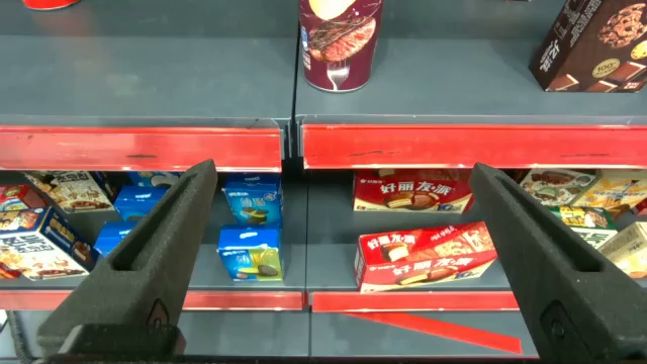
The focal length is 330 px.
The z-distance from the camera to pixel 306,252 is 63.4 centimetres.
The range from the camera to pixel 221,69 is 32.9 centimetres.
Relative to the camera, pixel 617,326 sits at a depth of 6.4 centimetres.
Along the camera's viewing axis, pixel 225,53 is 34.7 centimetres out.
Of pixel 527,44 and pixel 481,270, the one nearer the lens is pixel 527,44.
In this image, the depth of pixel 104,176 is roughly 64.8 centimetres.
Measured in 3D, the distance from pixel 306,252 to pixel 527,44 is 46.9 centimetres.
